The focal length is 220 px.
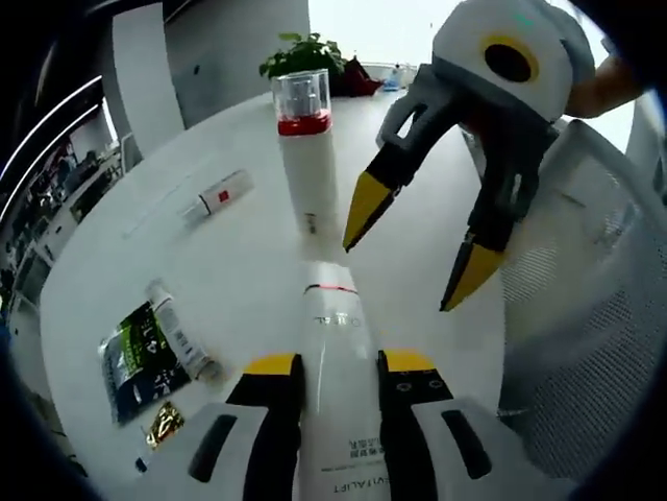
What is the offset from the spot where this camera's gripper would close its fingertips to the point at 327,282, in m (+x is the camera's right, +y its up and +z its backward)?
(-0.004, 0.029, -0.023)

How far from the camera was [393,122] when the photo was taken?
0.111 metres

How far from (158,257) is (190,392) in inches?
7.88

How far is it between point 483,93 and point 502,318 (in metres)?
0.189

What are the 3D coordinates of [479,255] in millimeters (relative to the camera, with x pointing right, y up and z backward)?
(79, -3, -104)

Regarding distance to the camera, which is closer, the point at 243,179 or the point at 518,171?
the point at 518,171

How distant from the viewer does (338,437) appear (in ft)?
0.212

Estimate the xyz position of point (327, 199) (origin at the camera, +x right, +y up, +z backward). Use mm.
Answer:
(-9, 45, -192)

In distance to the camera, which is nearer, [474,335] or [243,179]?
[474,335]

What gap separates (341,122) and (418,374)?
58.8 cm

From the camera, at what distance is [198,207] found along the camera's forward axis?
0.865 ft

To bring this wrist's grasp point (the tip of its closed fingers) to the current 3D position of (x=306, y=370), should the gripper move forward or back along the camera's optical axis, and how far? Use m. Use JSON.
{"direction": "back", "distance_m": 0.029}

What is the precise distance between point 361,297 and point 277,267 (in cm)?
8.9

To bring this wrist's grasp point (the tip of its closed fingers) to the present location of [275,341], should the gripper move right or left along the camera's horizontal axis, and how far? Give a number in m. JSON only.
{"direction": "left", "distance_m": 0.049}

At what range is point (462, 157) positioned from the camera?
373 millimetres

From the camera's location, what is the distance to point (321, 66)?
66.1 centimetres

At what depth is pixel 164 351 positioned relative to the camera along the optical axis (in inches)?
5.93

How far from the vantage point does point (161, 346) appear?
153 mm

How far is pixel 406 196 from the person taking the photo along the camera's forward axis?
28.3cm

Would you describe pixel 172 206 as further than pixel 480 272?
Yes

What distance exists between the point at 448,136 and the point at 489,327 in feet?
1.609

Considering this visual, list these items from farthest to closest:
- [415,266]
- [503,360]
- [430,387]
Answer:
[415,266]
[503,360]
[430,387]

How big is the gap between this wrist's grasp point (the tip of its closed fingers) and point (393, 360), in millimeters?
45

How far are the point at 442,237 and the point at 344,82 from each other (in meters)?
0.913

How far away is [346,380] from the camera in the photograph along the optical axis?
0.285 feet

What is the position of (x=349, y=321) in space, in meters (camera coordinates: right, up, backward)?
(0.007, -0.041, -0.121)

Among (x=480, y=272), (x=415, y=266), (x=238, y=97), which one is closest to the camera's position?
(x=480, y=272)
